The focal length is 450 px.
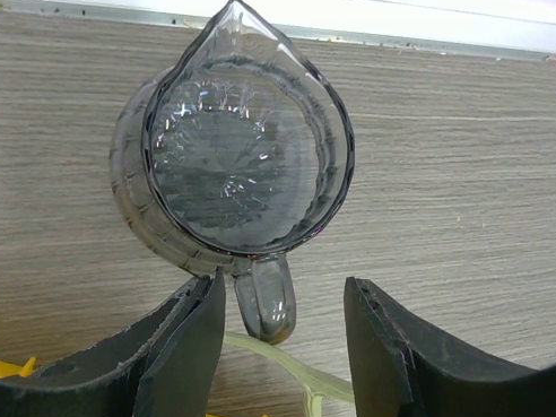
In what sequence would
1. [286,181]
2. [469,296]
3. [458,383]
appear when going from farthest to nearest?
[469,296]
[286,181]
[458,383]

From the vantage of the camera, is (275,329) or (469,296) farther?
(469,296)

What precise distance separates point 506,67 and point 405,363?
28.9cm

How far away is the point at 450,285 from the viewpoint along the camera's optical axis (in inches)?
11.46

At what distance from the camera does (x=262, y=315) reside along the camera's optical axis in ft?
0.574

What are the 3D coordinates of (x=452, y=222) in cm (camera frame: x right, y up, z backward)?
(11.7, -0.9, -29.2)

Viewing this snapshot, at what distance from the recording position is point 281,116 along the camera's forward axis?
0.860 ft

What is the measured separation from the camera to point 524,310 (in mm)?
307

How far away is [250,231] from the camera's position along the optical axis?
252 mm

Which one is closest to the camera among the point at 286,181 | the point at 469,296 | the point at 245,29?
the point at 245,29

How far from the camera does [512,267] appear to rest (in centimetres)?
30.5

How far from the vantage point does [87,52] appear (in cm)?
23.7

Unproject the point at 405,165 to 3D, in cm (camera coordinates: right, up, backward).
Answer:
(8.1, 2.7, -28.3)

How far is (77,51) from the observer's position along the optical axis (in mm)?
236

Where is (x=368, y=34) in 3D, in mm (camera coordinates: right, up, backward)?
(57, 109, -283)

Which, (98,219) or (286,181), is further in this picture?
(286,181)

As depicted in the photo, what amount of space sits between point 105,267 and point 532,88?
0.303m

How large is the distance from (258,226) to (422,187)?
4.42 inches

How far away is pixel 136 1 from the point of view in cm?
24.5

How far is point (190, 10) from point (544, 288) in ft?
0.986

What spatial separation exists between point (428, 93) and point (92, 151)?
207 mm

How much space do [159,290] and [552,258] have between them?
275mm

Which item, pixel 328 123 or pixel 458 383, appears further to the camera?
pixel 328 123
